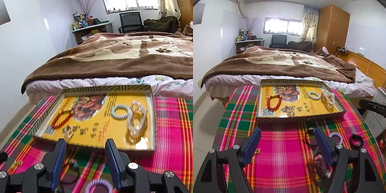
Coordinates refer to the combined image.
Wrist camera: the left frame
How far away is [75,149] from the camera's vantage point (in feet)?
0.91

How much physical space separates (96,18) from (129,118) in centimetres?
269.1

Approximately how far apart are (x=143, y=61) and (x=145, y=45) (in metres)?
0.43

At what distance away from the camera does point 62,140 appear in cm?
10.8

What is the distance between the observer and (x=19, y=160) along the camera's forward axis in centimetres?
27.1

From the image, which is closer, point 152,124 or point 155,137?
point 155,137

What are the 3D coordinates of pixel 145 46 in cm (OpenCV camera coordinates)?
(44.2, -45.6, 102.0)

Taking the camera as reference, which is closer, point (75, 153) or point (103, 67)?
point (75, 153)

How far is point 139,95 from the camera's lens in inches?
15.54

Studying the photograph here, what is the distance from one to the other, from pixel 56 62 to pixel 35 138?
69.1cm

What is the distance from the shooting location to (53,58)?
101.6cm

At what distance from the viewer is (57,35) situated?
1.96 m

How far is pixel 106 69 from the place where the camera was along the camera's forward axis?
70.8cm

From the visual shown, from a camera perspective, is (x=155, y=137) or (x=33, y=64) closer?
(x=155, y=137)

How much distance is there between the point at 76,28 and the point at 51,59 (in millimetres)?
1737

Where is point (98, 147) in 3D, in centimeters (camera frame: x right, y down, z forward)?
(0.7, 10.1, 23.6)

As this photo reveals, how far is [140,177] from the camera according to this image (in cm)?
6.3
